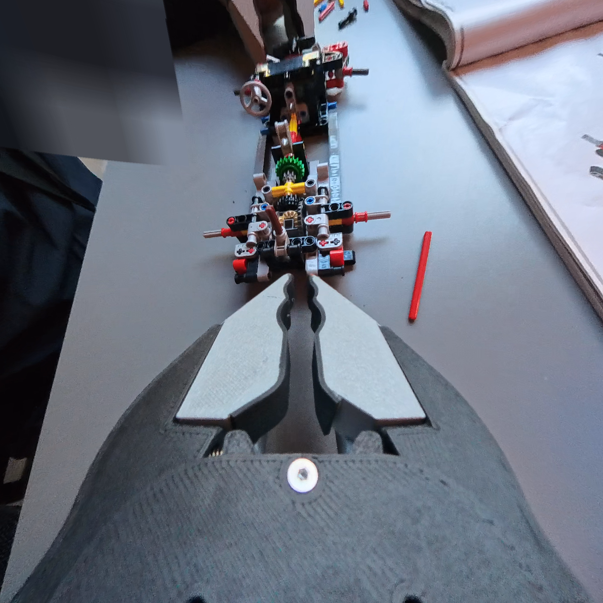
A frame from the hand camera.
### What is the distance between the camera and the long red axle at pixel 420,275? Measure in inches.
6.3 inches

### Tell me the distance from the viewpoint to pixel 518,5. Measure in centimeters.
19.5 centimeters

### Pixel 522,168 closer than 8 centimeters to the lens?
no

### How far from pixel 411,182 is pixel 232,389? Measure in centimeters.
19.5 centimeters

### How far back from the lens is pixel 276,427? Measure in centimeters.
14.7 centimeters

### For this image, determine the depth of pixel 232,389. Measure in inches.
2.8 inches

